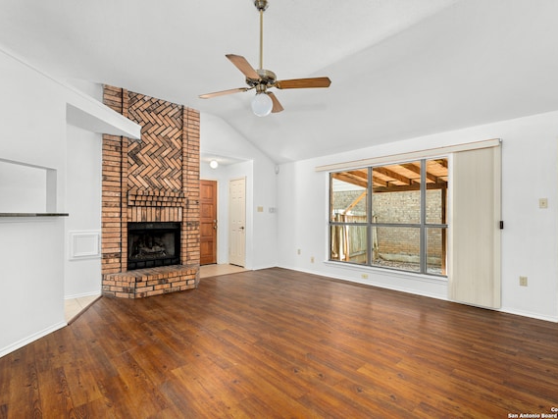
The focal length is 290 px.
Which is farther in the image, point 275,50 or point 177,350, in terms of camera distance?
point 275,50

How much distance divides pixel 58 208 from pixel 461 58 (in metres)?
4.55

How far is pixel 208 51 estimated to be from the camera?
3356 millimetres

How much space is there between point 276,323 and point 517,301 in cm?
300

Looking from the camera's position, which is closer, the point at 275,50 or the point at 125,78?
the point at 275,50

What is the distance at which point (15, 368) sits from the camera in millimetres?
2239

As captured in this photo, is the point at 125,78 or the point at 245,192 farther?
the point at 245,192

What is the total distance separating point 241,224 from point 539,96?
5.29m

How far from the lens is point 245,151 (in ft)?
20.1

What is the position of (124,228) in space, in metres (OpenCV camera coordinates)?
(-2.45, 0.29, 4.54)

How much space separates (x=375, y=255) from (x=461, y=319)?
6.21 ft

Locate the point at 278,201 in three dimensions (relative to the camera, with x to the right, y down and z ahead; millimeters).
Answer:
(-23, -184, 6746)

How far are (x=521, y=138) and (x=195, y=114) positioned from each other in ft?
16.2

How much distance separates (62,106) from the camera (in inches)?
119

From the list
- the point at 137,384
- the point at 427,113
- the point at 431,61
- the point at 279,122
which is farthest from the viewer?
the point at 279,122

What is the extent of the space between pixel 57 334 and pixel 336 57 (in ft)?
13.9

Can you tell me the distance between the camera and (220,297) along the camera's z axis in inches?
166

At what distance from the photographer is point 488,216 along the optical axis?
3747 millimetres

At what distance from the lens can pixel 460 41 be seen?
9.49 feet

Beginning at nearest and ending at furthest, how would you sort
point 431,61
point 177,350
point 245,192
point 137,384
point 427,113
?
point 137,384, point 177,350, point 431,61, point 427,113, point 245,192

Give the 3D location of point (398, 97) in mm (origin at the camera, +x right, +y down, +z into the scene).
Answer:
(1601, -1496, 3846)

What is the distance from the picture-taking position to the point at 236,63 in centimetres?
223

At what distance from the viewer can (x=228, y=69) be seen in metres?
3.73
